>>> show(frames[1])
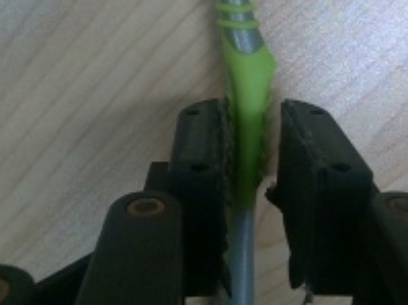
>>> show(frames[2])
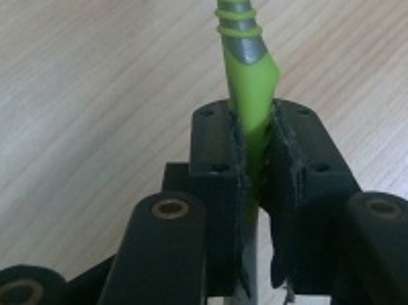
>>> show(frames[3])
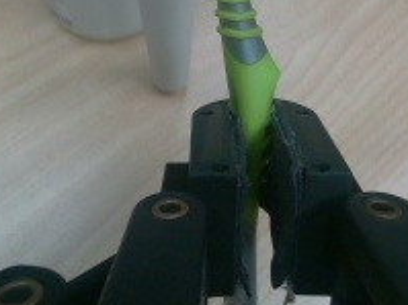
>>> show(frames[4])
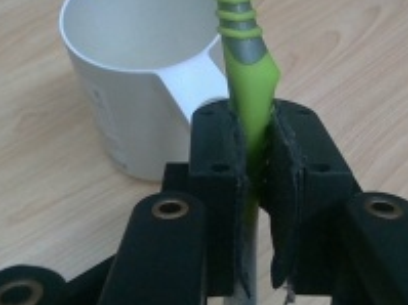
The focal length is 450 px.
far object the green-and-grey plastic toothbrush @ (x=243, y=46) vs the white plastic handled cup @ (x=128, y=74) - The white plastic handled cup
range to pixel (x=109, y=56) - 9.6 inches
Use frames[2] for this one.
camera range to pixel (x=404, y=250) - 2.5 inches
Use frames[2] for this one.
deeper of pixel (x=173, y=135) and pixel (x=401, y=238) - Pixel (x=173, y=135)
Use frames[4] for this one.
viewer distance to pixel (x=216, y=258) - 3.3 inches
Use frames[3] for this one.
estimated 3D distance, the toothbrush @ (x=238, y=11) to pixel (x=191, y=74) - 5.4 inches
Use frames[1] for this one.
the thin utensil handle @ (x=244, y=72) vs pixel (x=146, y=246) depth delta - 1.0 inches
